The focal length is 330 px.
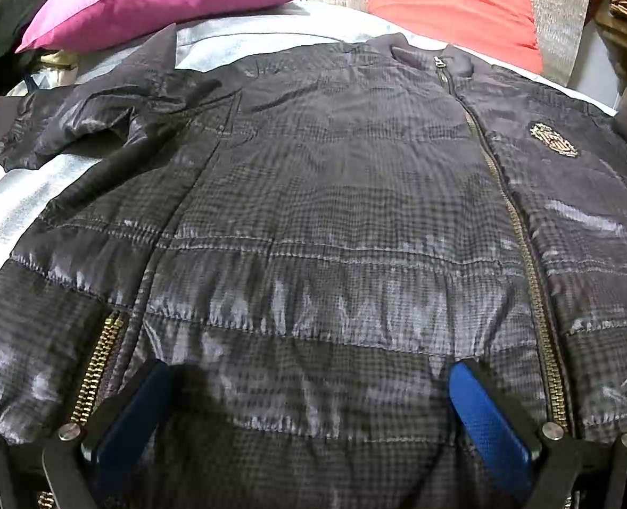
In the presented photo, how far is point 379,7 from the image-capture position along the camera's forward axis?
1.819 ft

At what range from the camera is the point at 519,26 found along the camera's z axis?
19.54 inches

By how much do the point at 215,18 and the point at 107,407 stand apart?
442mm

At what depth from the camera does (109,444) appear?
0.055 meters

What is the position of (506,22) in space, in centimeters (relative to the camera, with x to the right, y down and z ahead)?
(43.7, -52.9, 49.6)

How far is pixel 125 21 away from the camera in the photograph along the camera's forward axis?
0.888ft

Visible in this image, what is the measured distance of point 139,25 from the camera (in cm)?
28.9

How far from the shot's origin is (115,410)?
0.065 meters

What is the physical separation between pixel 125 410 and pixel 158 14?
42.7 cm

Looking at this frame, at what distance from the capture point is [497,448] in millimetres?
63

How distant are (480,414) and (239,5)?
18.11 inches

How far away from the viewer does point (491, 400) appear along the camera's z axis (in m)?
0.071

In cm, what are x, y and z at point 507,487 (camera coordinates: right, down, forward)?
(4.8, 5.6, 5.4)

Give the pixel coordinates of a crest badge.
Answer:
(553,142)

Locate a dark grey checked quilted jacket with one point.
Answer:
(337,233)

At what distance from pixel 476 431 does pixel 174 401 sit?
92 millimetres
